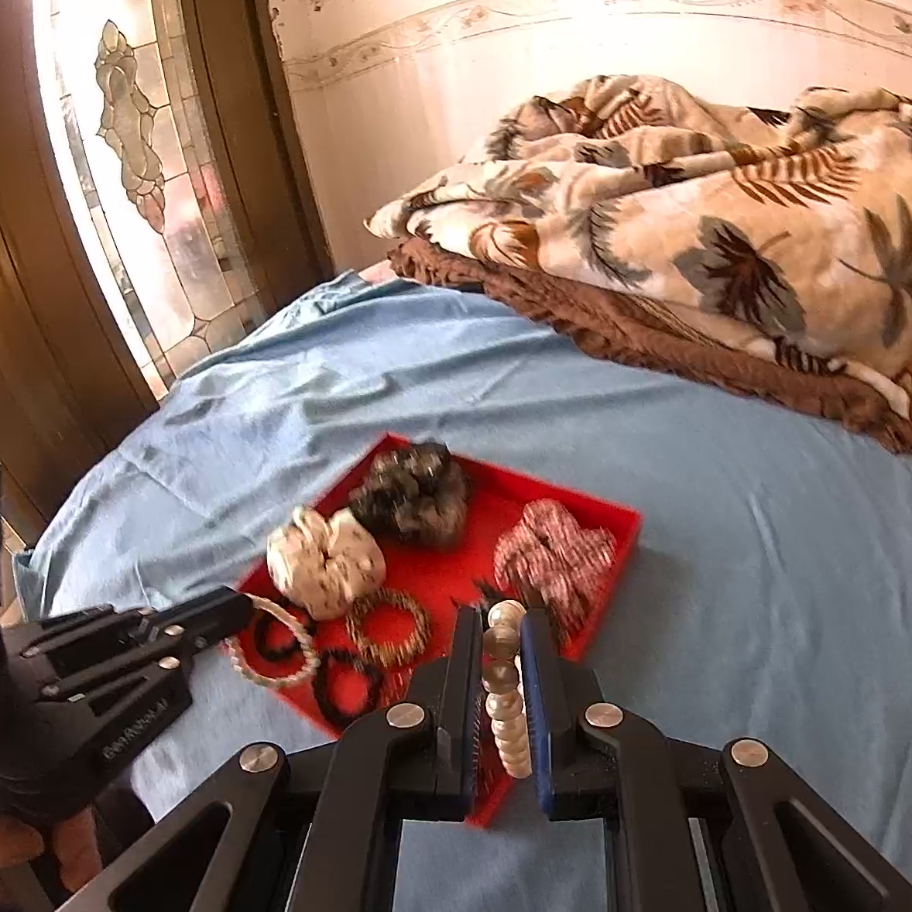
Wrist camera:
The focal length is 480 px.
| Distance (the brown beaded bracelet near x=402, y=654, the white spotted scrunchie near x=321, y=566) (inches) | 3 |
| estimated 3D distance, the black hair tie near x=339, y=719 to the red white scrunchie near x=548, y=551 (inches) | 7 |
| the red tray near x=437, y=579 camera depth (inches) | 13 |
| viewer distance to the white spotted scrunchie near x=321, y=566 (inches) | 13 |
